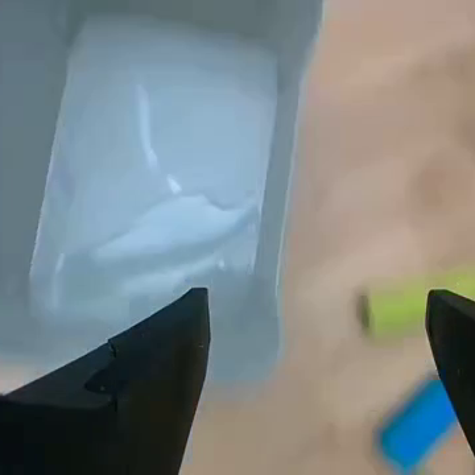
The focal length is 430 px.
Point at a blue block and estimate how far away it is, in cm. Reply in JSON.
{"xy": [422, 421], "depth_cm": 25.7}
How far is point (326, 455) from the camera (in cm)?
26.0
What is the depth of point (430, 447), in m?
0.26
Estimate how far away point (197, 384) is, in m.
0.09
